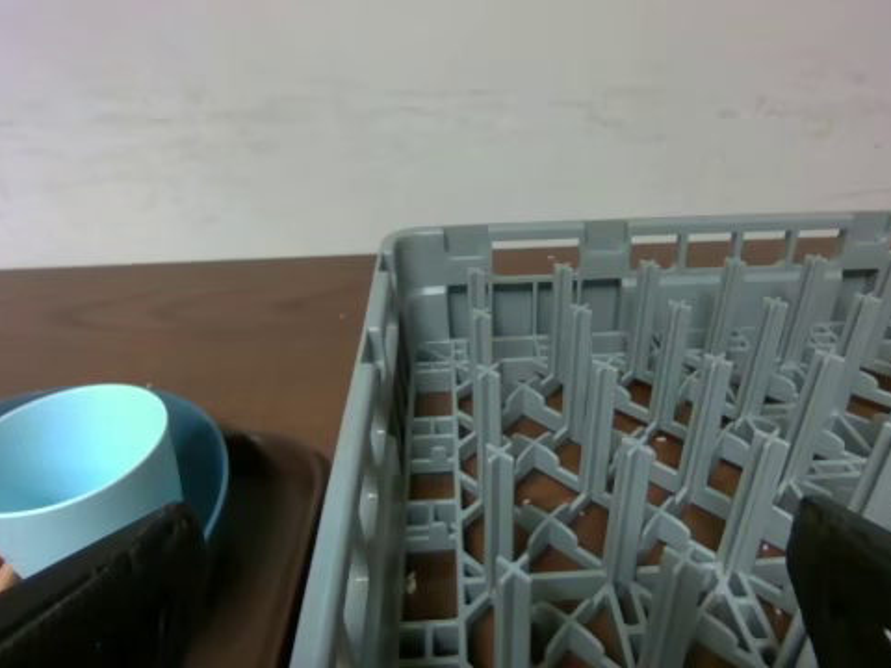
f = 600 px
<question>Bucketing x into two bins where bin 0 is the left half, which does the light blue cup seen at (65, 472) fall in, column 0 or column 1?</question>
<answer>Column 0.</answer>
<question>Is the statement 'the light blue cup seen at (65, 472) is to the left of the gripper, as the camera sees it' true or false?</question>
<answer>True.</answer>
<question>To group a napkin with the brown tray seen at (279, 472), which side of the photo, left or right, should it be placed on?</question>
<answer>Left.</answer>
